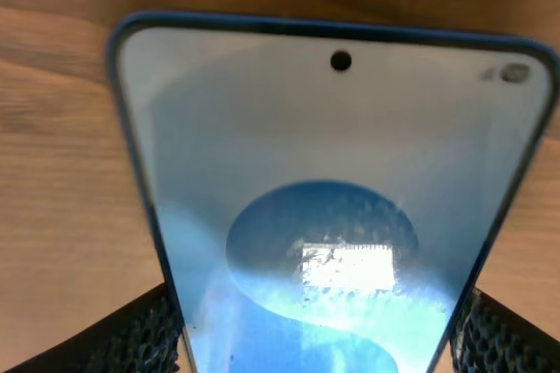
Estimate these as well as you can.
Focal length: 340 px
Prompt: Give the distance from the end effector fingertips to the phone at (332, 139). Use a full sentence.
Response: The phone at (332, 139) sits 0.048 m from the gripper's fingertips.

